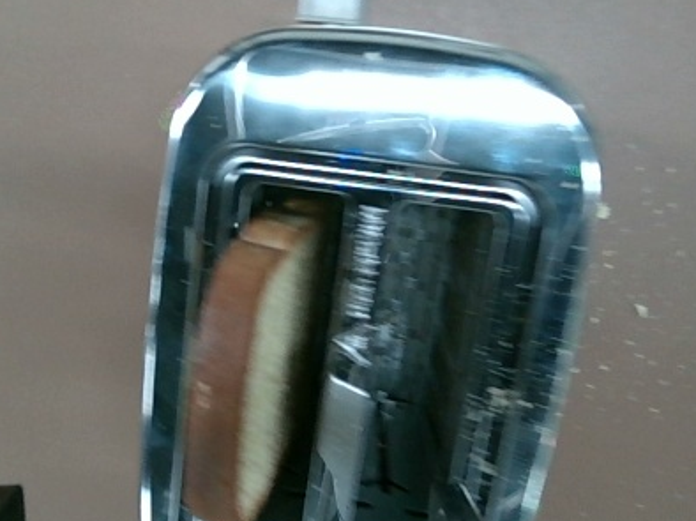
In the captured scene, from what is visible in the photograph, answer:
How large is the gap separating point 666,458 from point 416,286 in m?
0.283

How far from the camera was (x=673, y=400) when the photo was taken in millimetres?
447

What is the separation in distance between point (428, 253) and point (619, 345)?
0.771ft

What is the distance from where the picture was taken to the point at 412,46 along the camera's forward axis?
227 millimetres

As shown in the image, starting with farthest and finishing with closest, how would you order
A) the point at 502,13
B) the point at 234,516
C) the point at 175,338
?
the point at 502,13
the point at 175,338
the point at 234,516

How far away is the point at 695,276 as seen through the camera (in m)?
0.430

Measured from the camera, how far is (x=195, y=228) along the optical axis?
239 mm

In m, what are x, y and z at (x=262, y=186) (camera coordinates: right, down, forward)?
(-0.030, -0.026, 0.239)

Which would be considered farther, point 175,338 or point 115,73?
point 115,73

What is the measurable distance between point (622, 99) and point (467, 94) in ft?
0.716

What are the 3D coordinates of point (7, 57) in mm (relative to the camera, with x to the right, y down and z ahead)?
(-211, -127, 401)

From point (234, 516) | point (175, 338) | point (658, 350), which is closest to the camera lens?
point (234, 516)

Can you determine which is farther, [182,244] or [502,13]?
[502,13]

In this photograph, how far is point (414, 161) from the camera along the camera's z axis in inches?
9.16

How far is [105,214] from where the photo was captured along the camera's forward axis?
422mm

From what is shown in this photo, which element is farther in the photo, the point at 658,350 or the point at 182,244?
the point at 658,350

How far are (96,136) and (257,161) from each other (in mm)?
221

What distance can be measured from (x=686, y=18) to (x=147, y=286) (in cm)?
35.3

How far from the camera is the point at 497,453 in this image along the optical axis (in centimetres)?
25.8

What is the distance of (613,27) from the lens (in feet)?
1.310

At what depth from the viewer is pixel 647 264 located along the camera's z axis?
429mm

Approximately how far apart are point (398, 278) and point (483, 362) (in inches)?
1.67

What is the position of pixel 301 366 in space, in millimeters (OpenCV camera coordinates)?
(-19, 42, 273)
